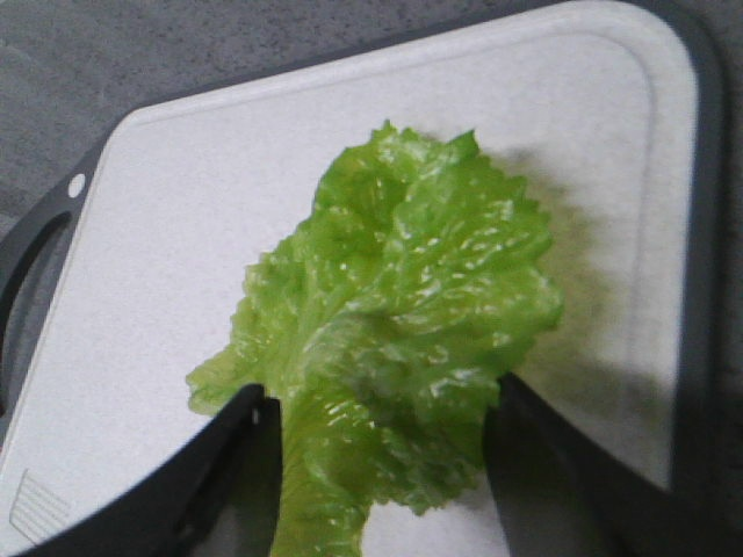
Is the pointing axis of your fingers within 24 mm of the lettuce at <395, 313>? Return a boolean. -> true
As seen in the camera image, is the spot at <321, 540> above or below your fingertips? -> below
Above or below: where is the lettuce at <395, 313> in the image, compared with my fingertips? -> above
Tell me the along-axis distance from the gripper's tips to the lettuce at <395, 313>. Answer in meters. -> about 0.031 m
